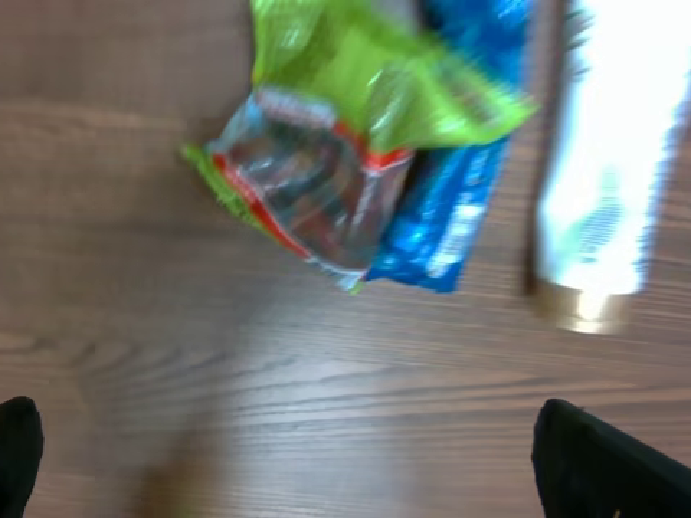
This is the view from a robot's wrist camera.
In the pointing direction, the distance still to close between the jaws and the blue packet at (428, 242) is 6.9 inches.
Looking down the gripper's axis, the fingertips are behind the tube by 7.6 inches.
Depth aside, aligning with the tube needs a move of 7.3 inches to the right and 2.7 inches up.
